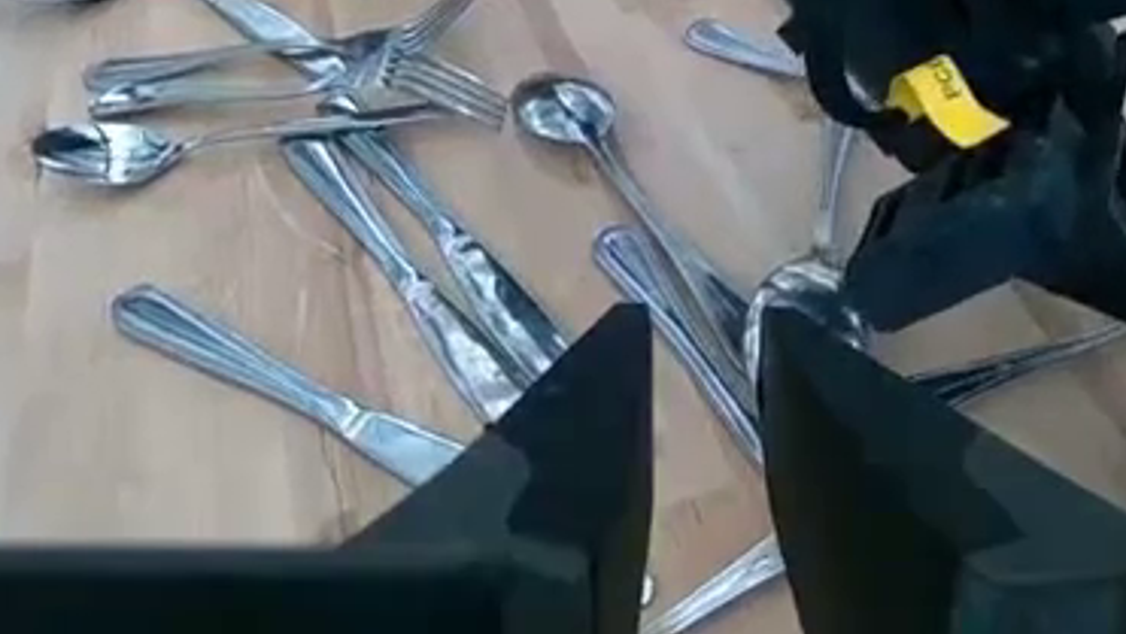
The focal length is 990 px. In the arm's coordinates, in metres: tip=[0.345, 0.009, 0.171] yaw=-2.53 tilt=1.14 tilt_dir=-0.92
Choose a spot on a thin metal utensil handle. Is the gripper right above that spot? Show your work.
Thin metal utensil handle: pixel (714, 34)
Spot straight below the gripper: below the picture
Gap right in the picture: about 0.016 m
Gap up in the picture: about 0.306 m
Picture right, in the arm's axes = (cos(yaw), sin(yaw)) = (cos(-2.53), sin(-2.53)) = (-0.819, -0.574)
Picture up, in the arm's axes = (-sin(yaw), cos(yaw)) = (0.574, -0.819)
Move = gap right * picture right + gap up * picture up = 0.016 * (-0.819, -0.574) + 0.306 * (0.574, -0.819) = (0.163, -0.260) m
Target = tip + move = (0.345, 0.009) + (0.163, -0.260) = (0.508, -0.251) m
Distance to move = sqrt(0.163^2 + (-0.260)^2) = 0.307 m
Lined up (within 0.02 m)? 0.307 >= 0.02, so no
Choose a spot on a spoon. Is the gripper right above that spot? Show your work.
Spoon: pixel (566, 107)
Spot straight below the gripper: below the picture
Gap right in the picture: about -0.050 m
Gap up in the picture: about 0.254 m
Picture right, in the arm's axes = (cos(yaw), sin(yaw)) = (cos(-2.53), sin(-2.53)) = (-0.819, -0.574)
Picture up, in the arm's axes = (-sin(yaw), cos(yaw)) = (0.574, -0.819)
Move = gap right * picture right + gap up * picture up = -0.050 * (-0.819, -0.574) + 0.254 * (0.574, -0.819) = (0.187, -0.179) m
Target = tip + move = (0.345, 0.009) + (0.187, -0.179) = (0.532, -0.170) m
Distance to move = sqrt(0.187^2 + (-0.179)^2) = 0.259 m
Lined up (within 0.02 m)? 0.259 >= 0.02, so no
